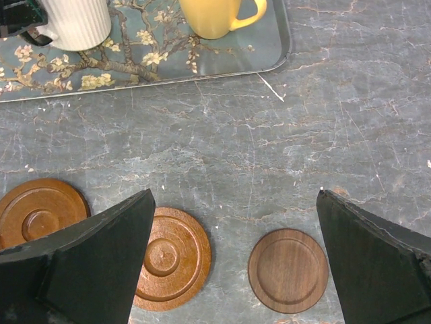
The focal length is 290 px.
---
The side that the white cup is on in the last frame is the left.
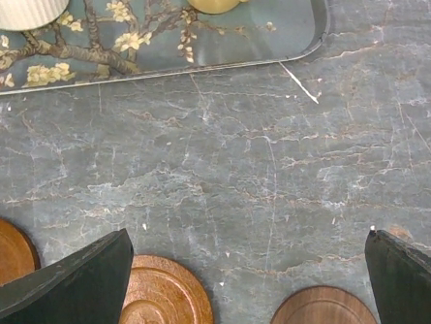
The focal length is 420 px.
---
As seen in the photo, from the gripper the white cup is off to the left.
